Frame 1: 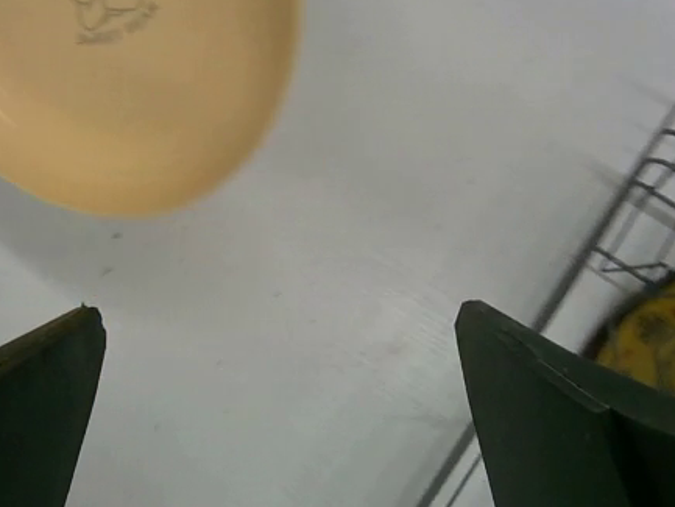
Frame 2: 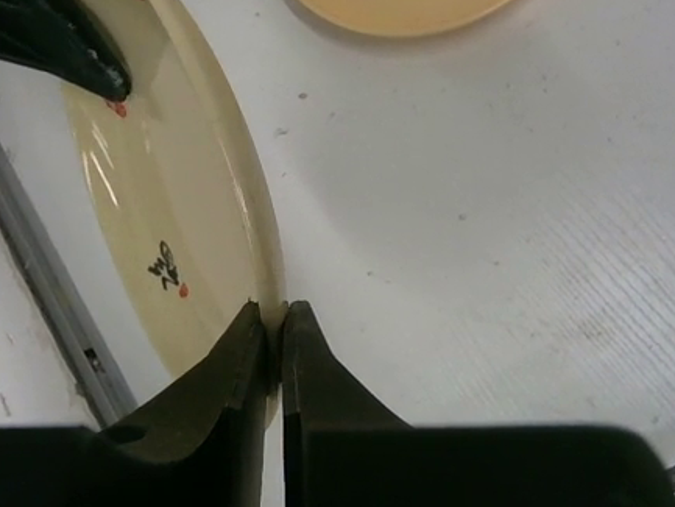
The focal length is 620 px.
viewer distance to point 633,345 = 333 mm
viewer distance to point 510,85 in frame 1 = 491 mm
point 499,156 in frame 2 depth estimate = 362 mm
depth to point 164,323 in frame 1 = 437 mm
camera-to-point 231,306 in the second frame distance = 198 mm
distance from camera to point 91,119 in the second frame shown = 223 mm
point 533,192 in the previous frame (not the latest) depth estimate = 469 mm
